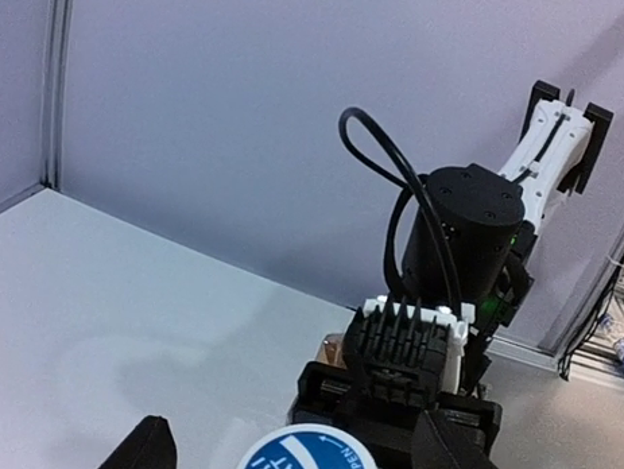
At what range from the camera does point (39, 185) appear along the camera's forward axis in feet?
2.61

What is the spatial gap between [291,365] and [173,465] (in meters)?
0.52

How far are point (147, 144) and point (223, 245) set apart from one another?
22.7cm

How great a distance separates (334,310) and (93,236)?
416mm

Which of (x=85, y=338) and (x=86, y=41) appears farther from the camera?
(x=86, y=41)

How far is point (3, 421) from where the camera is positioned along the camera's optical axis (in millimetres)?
395

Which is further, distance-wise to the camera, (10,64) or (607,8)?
(10,64)

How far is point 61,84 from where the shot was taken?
0.75 m

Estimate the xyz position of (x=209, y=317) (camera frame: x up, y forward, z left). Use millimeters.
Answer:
(-119, 637, 144)

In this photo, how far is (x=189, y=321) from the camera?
2.035 ft

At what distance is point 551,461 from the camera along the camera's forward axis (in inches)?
21.12

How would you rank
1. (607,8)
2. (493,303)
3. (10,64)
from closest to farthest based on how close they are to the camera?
1. (493,303)
2. (607,8)
3. (10,64)

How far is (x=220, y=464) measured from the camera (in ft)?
1.47

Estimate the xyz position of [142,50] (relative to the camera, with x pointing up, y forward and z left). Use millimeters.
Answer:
(307, 693, 284)

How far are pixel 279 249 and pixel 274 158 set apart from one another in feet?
0.53

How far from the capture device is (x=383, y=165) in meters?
0.68

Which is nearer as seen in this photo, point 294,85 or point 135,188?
point 294,85

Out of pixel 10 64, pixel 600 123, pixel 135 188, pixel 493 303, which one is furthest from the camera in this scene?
pixel 135 188

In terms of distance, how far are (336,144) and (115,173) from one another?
433mm

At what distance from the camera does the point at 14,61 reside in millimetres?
617

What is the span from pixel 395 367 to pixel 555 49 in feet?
1.87

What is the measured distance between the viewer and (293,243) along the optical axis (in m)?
0.78

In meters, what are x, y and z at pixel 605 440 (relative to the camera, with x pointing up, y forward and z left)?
(-0.330, 0.581, -0.463)
